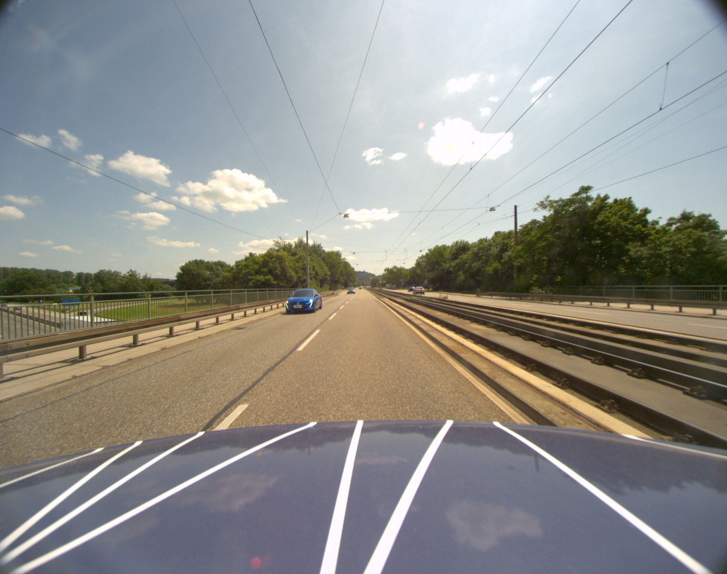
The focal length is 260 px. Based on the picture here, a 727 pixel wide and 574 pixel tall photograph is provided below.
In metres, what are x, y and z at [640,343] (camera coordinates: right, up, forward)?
(7.30, -1.49, 7.07)

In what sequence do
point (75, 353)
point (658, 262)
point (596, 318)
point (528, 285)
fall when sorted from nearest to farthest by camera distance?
point (75, 353) → point (596, 318) → point (658, 262) → point (528, 285)

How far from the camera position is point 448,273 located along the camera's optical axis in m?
75.3

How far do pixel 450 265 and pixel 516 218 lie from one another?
3781 cm

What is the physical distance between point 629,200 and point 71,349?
1595 inches

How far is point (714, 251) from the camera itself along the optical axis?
19.9 metres

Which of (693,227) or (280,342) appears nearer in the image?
(280,342)

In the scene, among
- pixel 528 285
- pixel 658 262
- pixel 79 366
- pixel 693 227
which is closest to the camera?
pixel 79 366

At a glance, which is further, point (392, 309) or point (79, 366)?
point (392, 309)

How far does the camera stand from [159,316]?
39.6 ft

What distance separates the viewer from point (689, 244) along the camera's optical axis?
2018 cm

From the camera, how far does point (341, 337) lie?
8.61 m

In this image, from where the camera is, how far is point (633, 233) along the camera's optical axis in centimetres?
2395

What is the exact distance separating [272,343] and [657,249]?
29.0 meters

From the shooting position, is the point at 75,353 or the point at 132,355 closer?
the point at 75,353

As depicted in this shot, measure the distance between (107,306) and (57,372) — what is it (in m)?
5.55

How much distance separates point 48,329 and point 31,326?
44cm

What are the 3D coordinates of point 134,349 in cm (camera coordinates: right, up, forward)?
(-612, -167, 698)

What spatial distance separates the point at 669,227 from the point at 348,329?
31620mm

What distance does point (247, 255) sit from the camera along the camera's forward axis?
166 feet

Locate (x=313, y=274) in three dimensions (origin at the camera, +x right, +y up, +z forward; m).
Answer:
(-10.45, 2.51, 54.36)

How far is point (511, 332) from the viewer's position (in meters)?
9.12

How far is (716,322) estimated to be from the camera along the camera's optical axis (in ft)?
38.9
